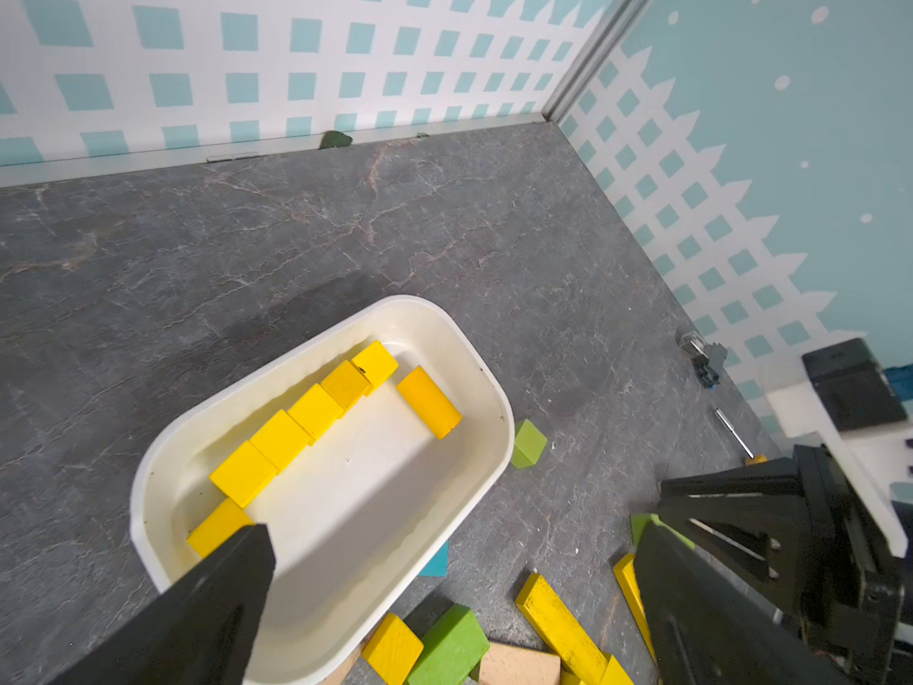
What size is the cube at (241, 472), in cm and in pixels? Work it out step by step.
True size ≈ 3.1 cm
Edge pixels: (227, 458), (261, 491)
Apparent size = √((261 - 227)² + (491 - 458)²) = 47 px
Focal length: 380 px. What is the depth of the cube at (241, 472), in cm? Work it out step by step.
Depth = focal length · true size / apparent size = 380 · 3.1 / 47 = 25.1 cm
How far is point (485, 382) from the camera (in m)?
0.334
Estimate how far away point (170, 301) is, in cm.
30.7
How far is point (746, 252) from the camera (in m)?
0.578
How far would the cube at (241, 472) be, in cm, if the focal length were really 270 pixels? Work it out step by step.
Depth = focal length · true size / apparent size = 270 · 3.1 / 47 = 17.8 cm
